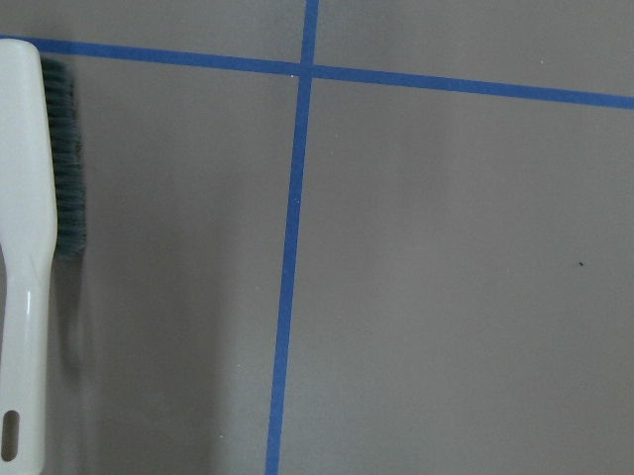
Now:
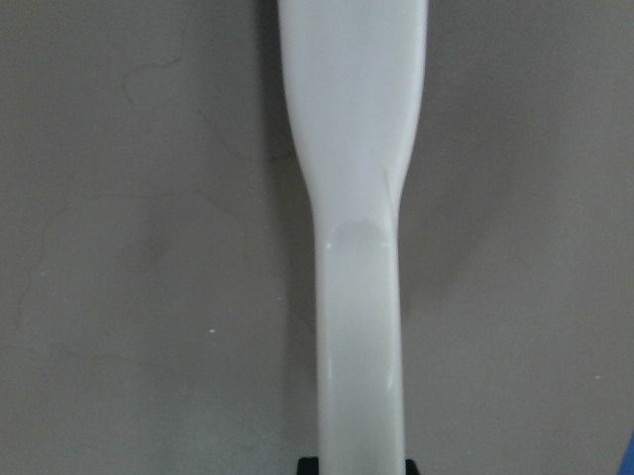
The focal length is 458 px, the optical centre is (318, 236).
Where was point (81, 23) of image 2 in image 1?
out of view
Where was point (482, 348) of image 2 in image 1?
[163, 352]
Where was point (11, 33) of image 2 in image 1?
out of view
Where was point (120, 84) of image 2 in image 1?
out of view
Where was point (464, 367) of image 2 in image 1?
[154, 365]
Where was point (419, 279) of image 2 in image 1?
[120, 314]
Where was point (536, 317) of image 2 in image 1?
[191, 331]
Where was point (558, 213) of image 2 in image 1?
[190, 272]
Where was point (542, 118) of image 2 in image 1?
[171, 224]
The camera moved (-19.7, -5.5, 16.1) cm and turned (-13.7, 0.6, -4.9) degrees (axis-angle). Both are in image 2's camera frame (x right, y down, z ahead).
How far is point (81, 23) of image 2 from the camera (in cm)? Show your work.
Match in image 1: out of view, so can't triangulate
Estimated depth ≈ 16.1 cm
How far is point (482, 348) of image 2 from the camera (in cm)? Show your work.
Match in image 1: (163, 352)
Lens distortion: small
Corrected for the turn = (163, 352) rotated by (13.7, -0.6, 4.9) degrees = (157, 227)
Disparity in x = 157 − 482 = -325 px
Pixels from centre = 157 − 318 = -161 px
Depth = (focal length × move right − pixels from centre × move ahead) ÷ disparity = (458 × (-19.7) − (-161) × 16.1) ÷ (-325) = (-9022.6 − (-2592.1)) ÷ (-325) = -6430.5 ÷ (-325) = 19.8 cm
